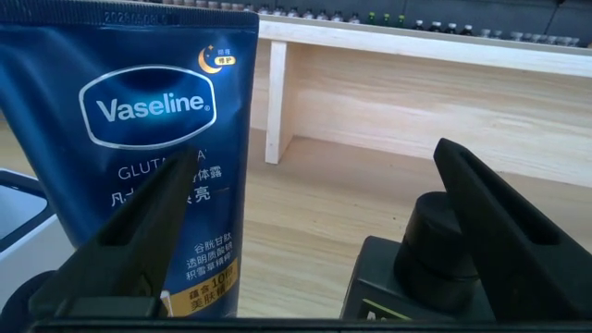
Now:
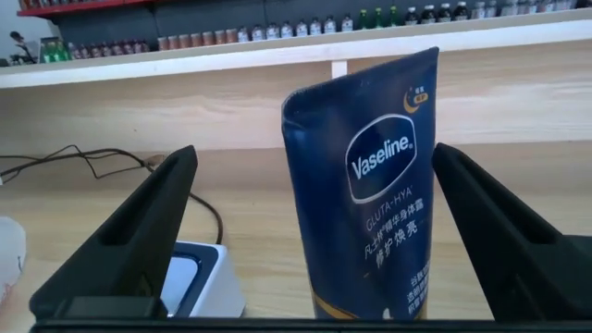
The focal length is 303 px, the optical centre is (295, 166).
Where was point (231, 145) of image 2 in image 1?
hidden
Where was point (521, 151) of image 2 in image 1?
hidden
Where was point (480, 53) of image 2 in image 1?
[428, 65]
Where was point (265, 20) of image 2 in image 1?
[275, 3]
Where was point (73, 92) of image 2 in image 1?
hidden
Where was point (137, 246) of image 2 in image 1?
on the gripper
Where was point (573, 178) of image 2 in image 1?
hidden
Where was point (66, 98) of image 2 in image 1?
hidden
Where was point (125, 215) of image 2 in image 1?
on the gripper
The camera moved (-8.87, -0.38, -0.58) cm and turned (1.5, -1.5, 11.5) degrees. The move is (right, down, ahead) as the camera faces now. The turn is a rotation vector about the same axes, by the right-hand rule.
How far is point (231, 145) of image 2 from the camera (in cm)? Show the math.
Same point in image 1: hidden, so can't triangulate
Estimated depth ~ 52.7 cm
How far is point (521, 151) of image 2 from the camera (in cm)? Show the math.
Same point in image 1: hidden, so can't triangulate
Estimated depth ~ 41.3 cm
